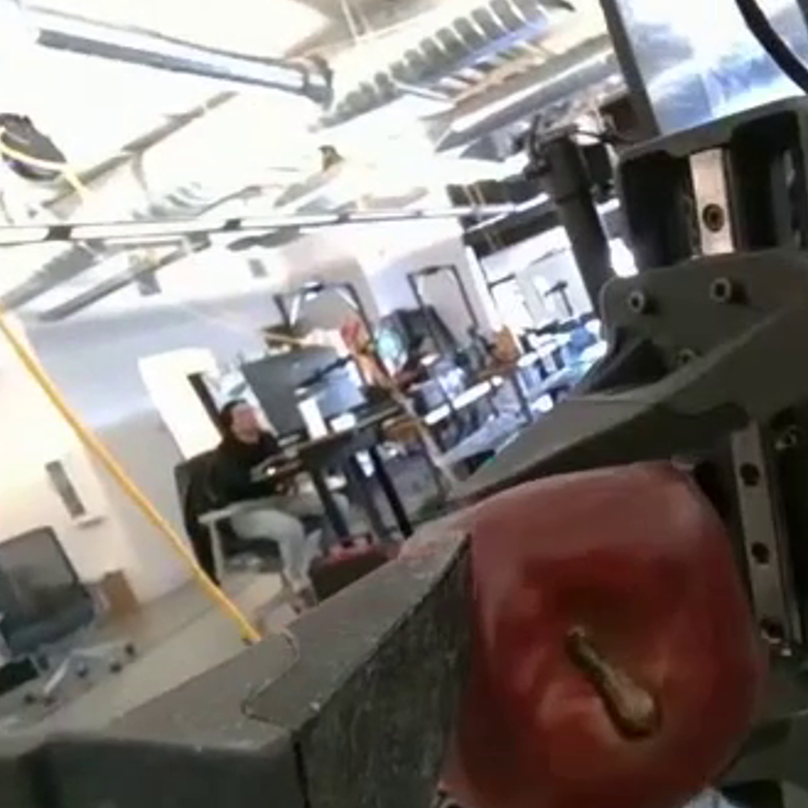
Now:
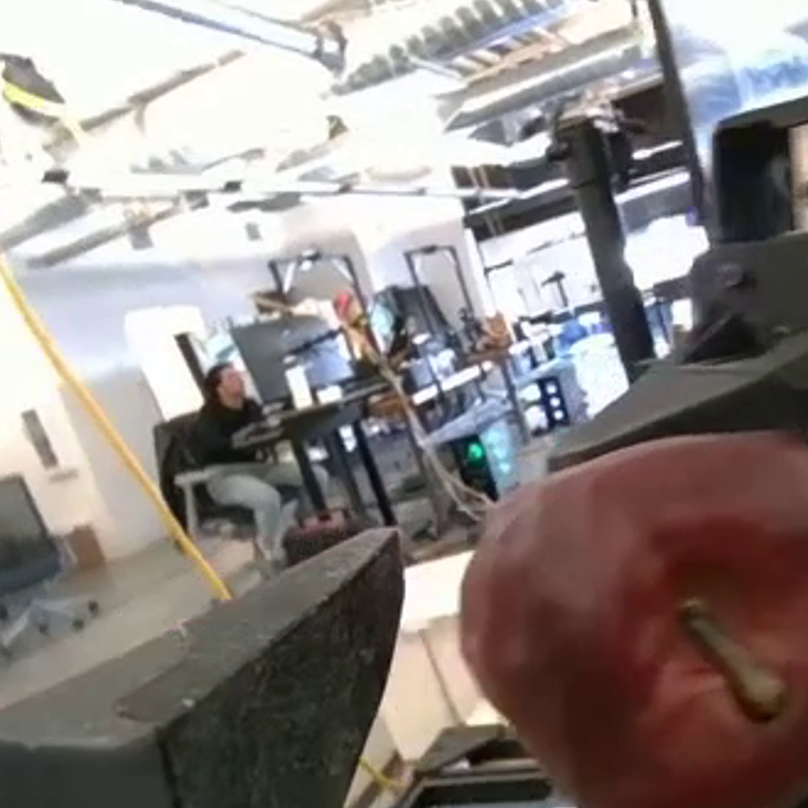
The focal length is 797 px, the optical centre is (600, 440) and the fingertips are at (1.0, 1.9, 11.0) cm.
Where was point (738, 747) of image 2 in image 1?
[613, 764]
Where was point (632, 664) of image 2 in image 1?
[515, 691]
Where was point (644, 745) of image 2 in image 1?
[534, 765]
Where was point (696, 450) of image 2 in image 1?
[577, 486]
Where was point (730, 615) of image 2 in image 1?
[611, 639]
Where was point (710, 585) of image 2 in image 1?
[592, 612]
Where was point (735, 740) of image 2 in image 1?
[610, 757]
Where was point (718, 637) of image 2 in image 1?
[597, 660]
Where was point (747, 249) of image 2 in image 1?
[651, 276]
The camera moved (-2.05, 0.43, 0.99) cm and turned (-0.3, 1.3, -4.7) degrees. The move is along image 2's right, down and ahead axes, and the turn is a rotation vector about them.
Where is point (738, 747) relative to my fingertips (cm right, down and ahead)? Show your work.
Match in image 1: (613, 764)
Lens distortion: small
Corrected for the turn = (613, 764) rotated by (0.3, -1.3, 4.7) degrees = (569, 758)
Disparity in x = 569 - 738 = -169 px
Pixels from centre = 569 - 600 = -31 px
Depth = (focal length * move right - pixels from centre * move ahead) / disparity = (797 * (-2.05) - (-31) * 0.99) / (-169) = (-1633.85 - (-30.69)) / (-169) = -1603.16 / (-169) = 9.5 cm
Right of the camera = (x - centre x) * depth / focal length = (738 - 600) * 9.5 / 797 = 1.6 cm
Down from the camera = (y - centre y) * depth / focal length = (747 - 440) * 9.5 / 797 = 3.7 cm
Offset = (right, down, depth) - fingertips = (1.6, 3.7, 9.5) - (1.0, 1.9, 11.0) = (0.6, 1.8, -1.5) cm
Between the fingers? maybe
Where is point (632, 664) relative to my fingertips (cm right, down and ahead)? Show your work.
Match in image 1: (515, 691)
Lens distortion: small
Corrected for the turn = (515, 691) rotated by (0.3, -1.3, 4.7) degrees = (477, 679)
Disparity in x = 477 - 632 = -155 px
Pixels from centre = 477 - 600 = -123 px
Depth = (focal length * move right - pixels from centre * move ahead) / disparity = (797 * (-2.05) - (-123) * 0.99) / (-155) = (-1633.85 - (-121.77)) / (-155) = -1512.08 / (-155) = 9.8 cm
Right of the camera = (x - centre x) * depth / focal length = (632 - 600) * 9.8 / 797 = 0.4 cm
Down from the camera = (y - centre y) * depth / focal length = (664 - 440) * 9.8 / 797 = 2.8 cm
Offset = (right, down, depth) - fingertips = (0.4, 2.8, 9.8) - (1.0, 1.9, 11.0) = (-0.6, 0.9, -1.2) cm
Between the fingers? yes
